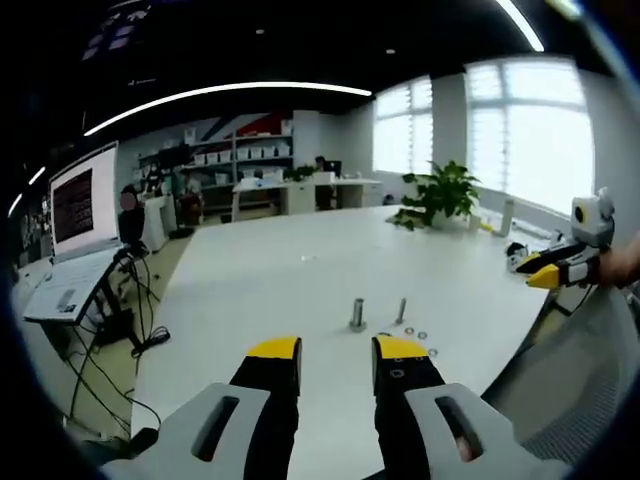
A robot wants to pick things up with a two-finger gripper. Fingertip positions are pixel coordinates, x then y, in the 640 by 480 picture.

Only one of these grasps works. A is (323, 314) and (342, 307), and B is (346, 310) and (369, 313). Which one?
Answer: B

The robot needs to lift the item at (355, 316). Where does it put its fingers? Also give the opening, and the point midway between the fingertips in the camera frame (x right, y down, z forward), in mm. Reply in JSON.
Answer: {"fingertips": [[343, 312], [372, 315]], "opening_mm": 55, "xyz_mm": [45, 129, 381]}

